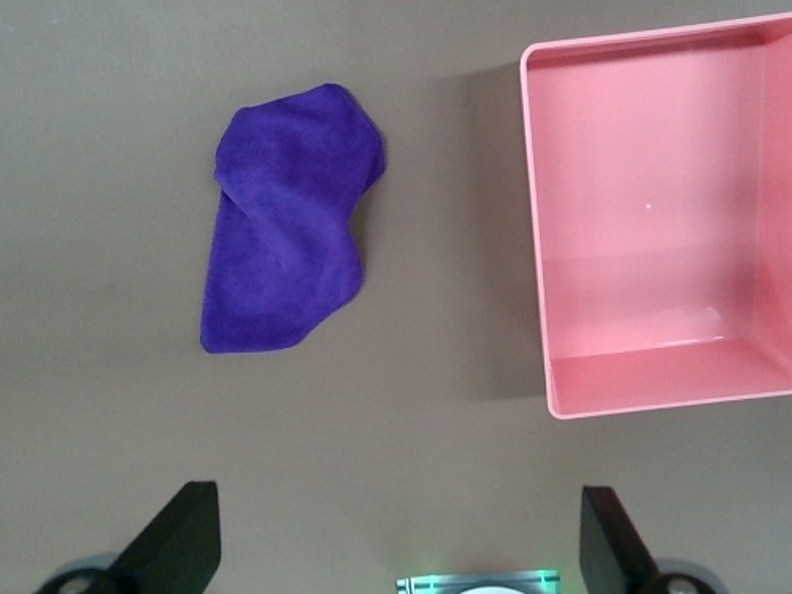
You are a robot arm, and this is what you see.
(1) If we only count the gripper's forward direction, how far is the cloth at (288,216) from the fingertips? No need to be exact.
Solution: 0.42 m along the approach axis.
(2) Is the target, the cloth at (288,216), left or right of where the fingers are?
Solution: I'm going with left.
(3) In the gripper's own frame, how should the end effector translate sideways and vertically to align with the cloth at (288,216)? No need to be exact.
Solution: You'd move 0.13 m left and 0.07 m up.
